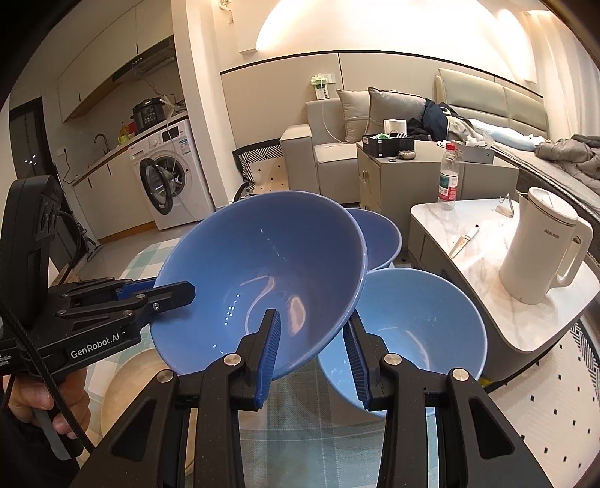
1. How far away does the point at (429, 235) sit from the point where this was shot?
Approx. 583 mm.
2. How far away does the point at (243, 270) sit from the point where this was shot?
Approx. 215 mm.
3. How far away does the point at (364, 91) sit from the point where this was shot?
Approx. 1385 mm.
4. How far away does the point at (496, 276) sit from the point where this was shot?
Approx. 412 mm.
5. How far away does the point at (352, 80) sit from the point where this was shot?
Approx. 1503 mm.
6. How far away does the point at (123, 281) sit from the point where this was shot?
Approx. 141 mm.
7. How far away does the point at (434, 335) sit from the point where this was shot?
Approx. 222 mm.
